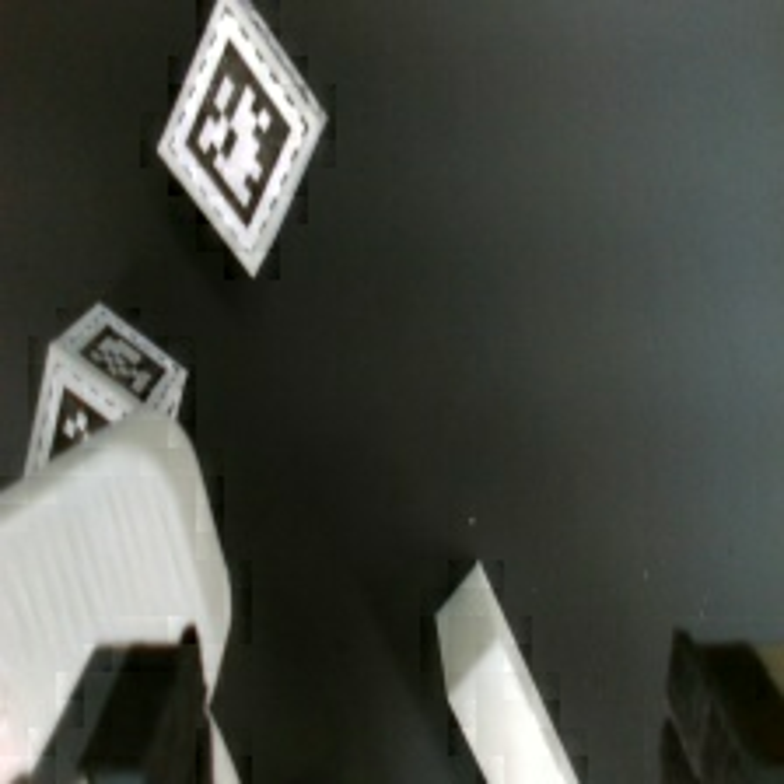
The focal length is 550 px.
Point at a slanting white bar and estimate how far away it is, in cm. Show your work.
Location: (495, 705)
Edges: (452, 707), (525, 674)
Size in pixels = √((525 − 452)² + (707 − 674)²) = 80 px
Actual size ≈ 2.5 cm
Depth = focal length × actual size ÷ size in pixels = 550 × 2.5 ÷ 80 = 17.2 cm
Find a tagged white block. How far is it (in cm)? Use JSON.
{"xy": [243, 127], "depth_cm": 14.8}
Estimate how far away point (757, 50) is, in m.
0.183
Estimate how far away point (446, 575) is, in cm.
20.5
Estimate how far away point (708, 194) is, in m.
0.189
